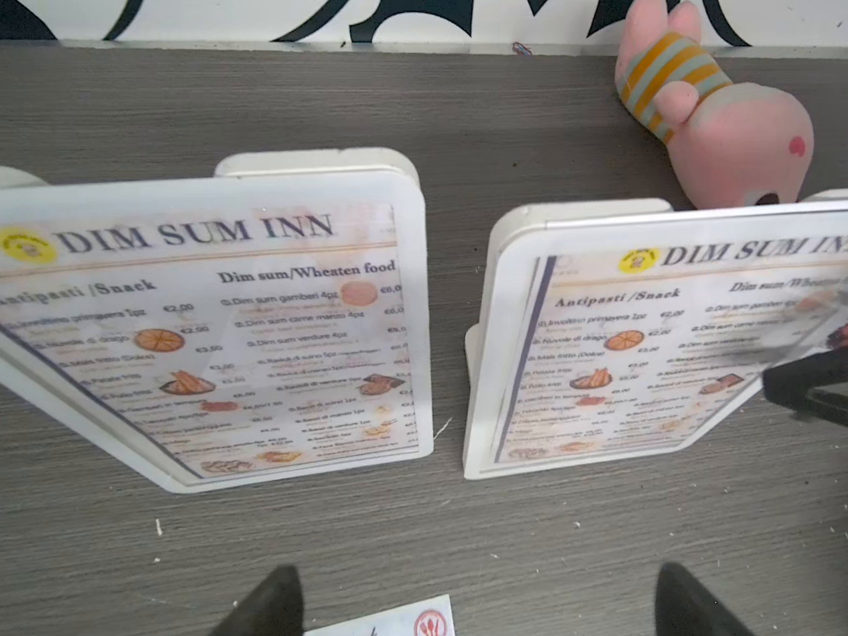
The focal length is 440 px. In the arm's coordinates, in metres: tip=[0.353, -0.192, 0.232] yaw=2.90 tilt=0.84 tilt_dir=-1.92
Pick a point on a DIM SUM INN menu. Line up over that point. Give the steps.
DIM SUM INN menu: pixel (649, 357)
Where the gripper would land: (433, 543)
Gap right in the image ≈ 0.091 m
Gap up in the image ≈ 0.077 m
Image right, in the arm's axes = (cos(yaw), sin(yaw)) = (cos(2.90), sin(2.90)) = (-0.971, 0.239)
Image up, in the arm's axes = (-sin(yaw), cos(yaw)) = (-0.239, -0.971)
Move = gap right · image right + gap up · image up = 0.091 · (-0.971, 0.239) + 0.077 · (-0.239, -0.971) = (-0.107, -0.053) m
New position = tip + move = (0.353, -0.192) + (-0.107, -0.053) = (0.246, -0.245) m
Distance to move = √((-0.107)² + (-0.053)²) = 0.119 m
Already lined up (within 0.02 m)? 0.119 ≥ 0.02, so no
